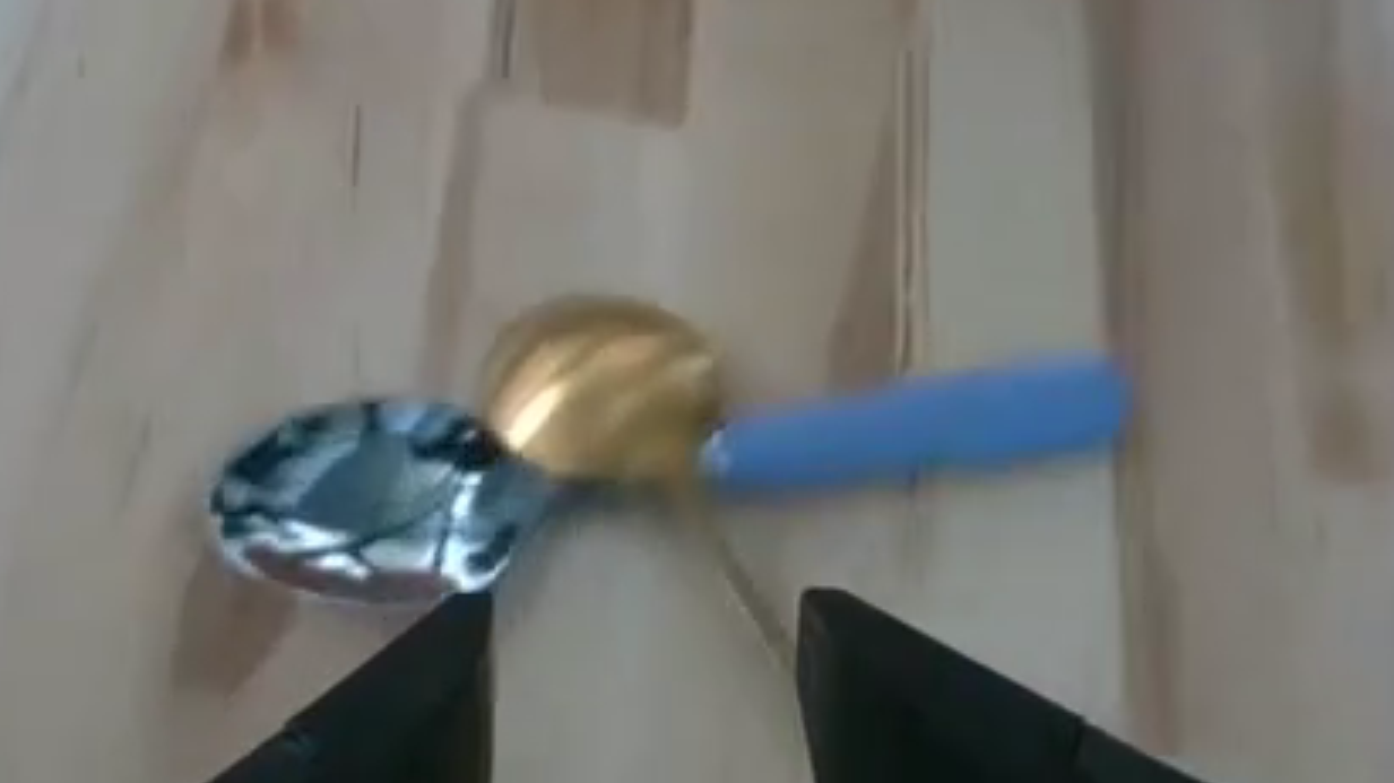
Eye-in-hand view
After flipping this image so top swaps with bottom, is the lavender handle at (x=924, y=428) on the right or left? right
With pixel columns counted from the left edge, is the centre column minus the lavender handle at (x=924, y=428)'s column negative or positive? negative
